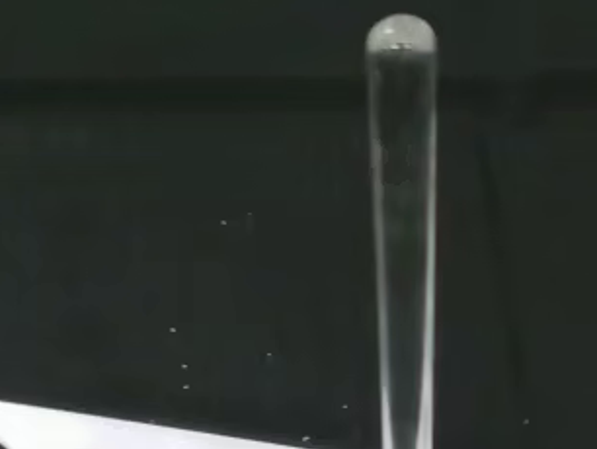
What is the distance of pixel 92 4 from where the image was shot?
53.3 cm

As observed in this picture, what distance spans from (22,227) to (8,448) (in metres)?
0.174

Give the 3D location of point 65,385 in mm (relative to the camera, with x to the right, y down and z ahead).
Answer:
(-76, 54, 402)

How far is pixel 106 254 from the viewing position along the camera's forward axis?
17.26 inches

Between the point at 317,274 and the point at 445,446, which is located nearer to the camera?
the point at 445,446

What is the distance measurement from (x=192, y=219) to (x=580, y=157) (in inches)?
6.03

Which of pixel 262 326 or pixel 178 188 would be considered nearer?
pixel 262 326

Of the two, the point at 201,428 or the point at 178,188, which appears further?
the point at 178,188

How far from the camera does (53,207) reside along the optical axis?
0.454m

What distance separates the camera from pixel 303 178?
0.461 meters

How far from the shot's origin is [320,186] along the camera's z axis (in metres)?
0.458

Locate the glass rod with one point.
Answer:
(406, 371)

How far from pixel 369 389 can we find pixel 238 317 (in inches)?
2.13

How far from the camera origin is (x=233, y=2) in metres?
0.533

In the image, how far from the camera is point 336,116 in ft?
1.587

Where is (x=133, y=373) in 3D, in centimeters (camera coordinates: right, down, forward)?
(-5.5, 5.0, 40.4)

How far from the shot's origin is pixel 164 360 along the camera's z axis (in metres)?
0.407
